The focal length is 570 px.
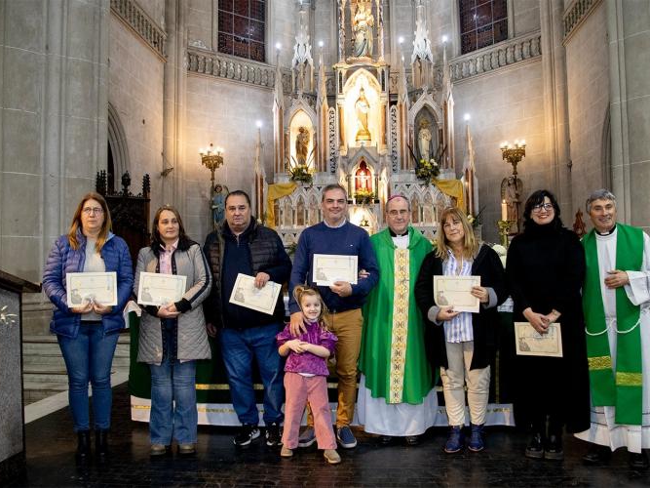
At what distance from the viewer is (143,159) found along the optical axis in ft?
40.1

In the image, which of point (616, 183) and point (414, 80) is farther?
point (414, 80)

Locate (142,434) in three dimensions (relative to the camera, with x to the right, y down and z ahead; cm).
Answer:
(-145, 152, 454)

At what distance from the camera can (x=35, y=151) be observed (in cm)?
794

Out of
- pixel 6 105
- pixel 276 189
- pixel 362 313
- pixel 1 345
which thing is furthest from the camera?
pixel 276 189

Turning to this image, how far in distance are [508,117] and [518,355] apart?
36.2 feet

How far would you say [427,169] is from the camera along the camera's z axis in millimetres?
12350

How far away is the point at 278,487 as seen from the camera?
3387mm

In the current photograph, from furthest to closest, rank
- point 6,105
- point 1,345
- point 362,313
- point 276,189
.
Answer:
point 276,189 → point 6,105 → point 362,313 → point 1,345

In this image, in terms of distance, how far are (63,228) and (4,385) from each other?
5.11 metres

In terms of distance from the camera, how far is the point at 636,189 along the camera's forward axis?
809cm

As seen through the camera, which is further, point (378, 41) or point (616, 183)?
point (378, 41)

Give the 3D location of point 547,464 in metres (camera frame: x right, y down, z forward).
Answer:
(1.46, 1.45, 3.72)

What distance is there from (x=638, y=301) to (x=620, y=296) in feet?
0.39

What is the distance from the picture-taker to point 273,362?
4206 millimetres

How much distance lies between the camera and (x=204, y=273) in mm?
3995

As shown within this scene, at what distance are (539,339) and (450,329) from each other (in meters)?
0.59

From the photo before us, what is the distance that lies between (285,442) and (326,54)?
45.0 feet

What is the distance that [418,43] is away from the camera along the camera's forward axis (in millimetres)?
13975

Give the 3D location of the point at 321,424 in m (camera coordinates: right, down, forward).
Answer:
(-0.03, 1.21, 3.83)

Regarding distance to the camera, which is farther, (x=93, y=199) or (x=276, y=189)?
(x=276, y=189)

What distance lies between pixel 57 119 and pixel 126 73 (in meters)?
3.62

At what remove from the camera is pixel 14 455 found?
139 inches
